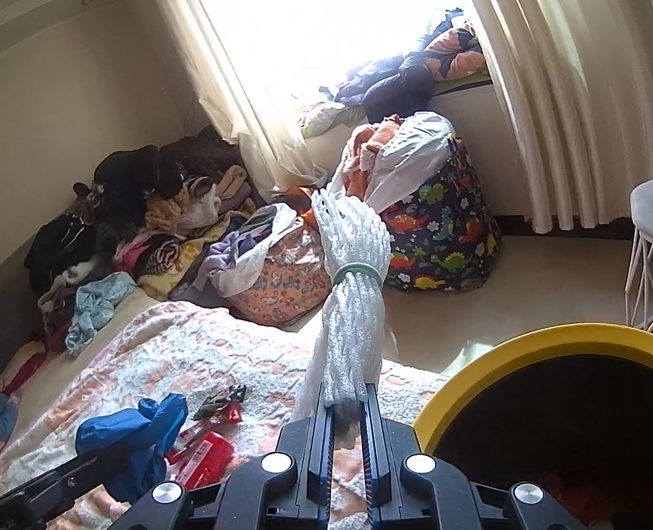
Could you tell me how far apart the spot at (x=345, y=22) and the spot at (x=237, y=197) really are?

About 116.4 centimeters.

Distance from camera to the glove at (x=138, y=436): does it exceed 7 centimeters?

Yep.

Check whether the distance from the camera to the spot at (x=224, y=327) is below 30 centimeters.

Nope.

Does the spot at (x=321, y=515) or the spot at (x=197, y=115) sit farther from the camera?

The spot at (x=197, y=115).

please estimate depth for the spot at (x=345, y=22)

About 160.9 centimeters.

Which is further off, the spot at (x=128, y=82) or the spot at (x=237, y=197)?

The spot at (x=128, y=82).

